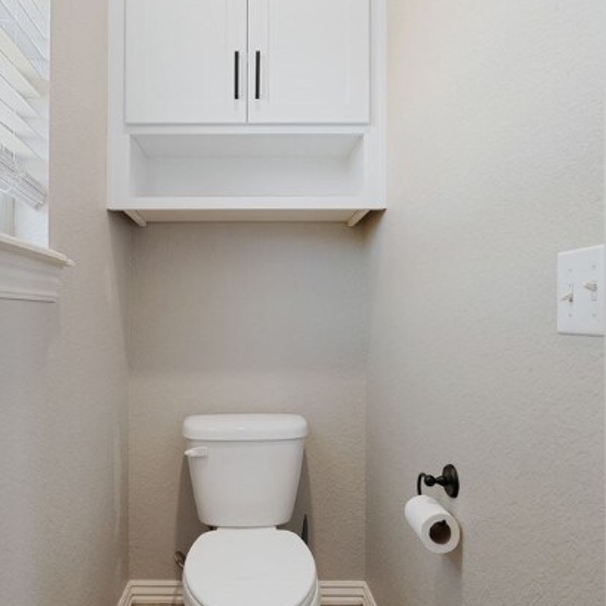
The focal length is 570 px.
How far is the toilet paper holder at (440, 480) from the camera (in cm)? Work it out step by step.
Edges: (416, 482), (459, 482)
True size ≈ 9.5 cm
Apparent size = 459 - 416 = 43 px
Distance = focal length · true size / apparent size = 570 · 9.5 / 43 = 125.9 cm
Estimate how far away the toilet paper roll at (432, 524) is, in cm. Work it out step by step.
Edges: (408, 499), (456, 549)
True size ≈ 14.6 cm
Apparent size = √((456 - 408)² + (549 - 499)²) = 69 px
Distance = focal length · true size / apparent size = 570 · 14.6 / 69 = 120.6 cm
